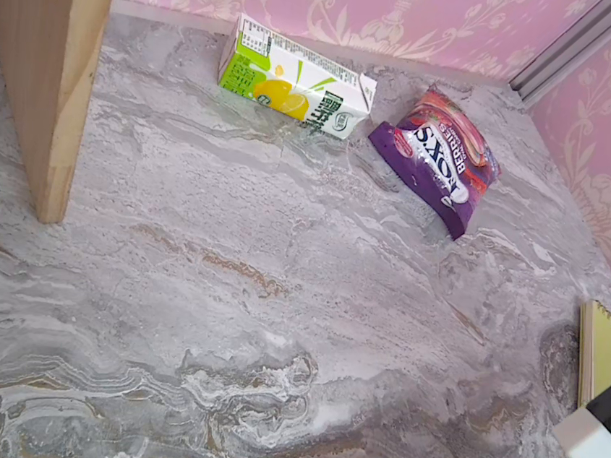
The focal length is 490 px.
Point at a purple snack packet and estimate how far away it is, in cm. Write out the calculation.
Pixel: (438, 153)
Edge pixels: (407, 117), (479, 200)
Size in the image = √((479 − 407)² + (200 − 117)²) = 110 px
Physical size ≈ 11.0 cm
Depth = focal length × physical size ÷ size in the image = 490 × 11.0 ÷ 110 = 49.0 cm
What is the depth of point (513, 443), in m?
0.427
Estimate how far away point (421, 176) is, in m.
0.488
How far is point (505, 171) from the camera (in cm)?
61.4
